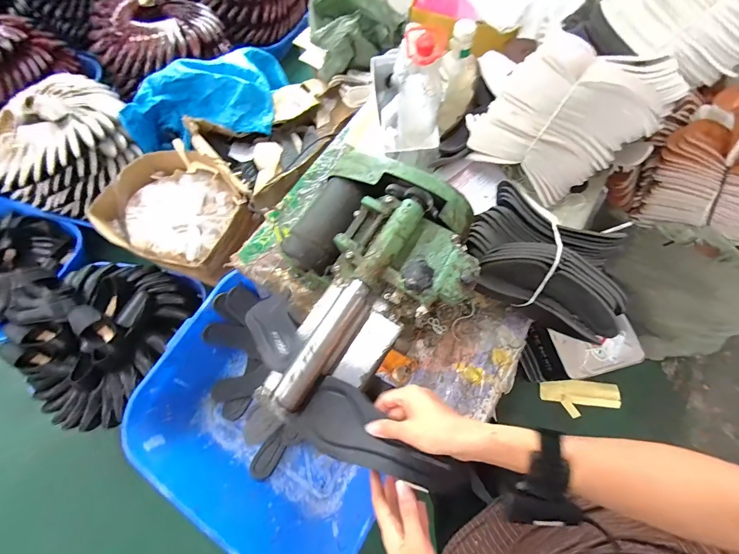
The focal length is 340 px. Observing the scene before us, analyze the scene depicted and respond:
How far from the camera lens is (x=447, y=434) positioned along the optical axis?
346 mm

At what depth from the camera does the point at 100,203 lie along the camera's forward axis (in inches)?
43.65

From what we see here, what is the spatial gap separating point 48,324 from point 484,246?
58.08 inches

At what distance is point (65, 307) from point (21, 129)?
0.639 metres

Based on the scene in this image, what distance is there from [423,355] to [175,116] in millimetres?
1232

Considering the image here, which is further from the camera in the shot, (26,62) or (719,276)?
(26,62)

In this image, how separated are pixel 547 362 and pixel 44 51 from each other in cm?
232.2

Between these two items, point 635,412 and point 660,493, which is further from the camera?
point 635,412

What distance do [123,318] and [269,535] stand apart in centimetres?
81.3

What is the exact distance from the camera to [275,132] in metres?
1.272

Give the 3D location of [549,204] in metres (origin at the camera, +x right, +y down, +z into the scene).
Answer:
(0.390, -0.156, 0.714)

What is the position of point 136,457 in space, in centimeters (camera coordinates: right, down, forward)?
(-49.4, 38.2, 72.4)

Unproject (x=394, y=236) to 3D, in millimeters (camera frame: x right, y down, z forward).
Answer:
(35, -53, 443)

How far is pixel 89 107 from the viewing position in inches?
48.30

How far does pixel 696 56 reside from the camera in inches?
23.06

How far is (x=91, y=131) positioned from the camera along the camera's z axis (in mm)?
1207

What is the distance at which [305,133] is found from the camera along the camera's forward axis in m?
1.337

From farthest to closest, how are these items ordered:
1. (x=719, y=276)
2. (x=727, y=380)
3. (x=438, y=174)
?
(x=727, y=380)
(x=719, y=276)
(x=438, y=174)

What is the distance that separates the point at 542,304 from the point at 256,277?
1.866ft

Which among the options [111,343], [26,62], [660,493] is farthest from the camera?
[26,62]

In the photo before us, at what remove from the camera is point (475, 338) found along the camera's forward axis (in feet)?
2.133

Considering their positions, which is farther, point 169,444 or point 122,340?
point 122,340

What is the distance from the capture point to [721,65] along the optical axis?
0.584 m
